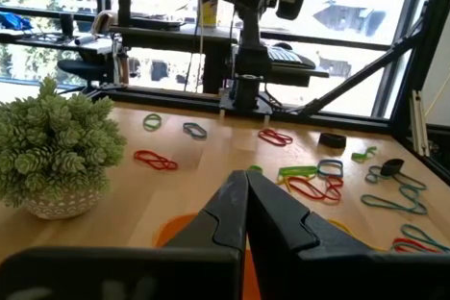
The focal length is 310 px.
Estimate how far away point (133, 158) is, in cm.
50.8
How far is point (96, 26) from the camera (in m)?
2.960
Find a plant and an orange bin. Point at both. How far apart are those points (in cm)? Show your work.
Plant: pixel (53, 142), depth ~ 29.8 cm
Orange bin: pixel (172, 224), depth ~ 24.8 cm
Gap in the image plane ~ 13.6 cm
Depth gap = 29.8 - 24.8 = 5.0 cm
Distance = sqrt(gap in the image plane**2 + depth gap**2) = sqrt(13.6**2 + 5.0**2) = 14.5 cm
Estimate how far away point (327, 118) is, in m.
0.742
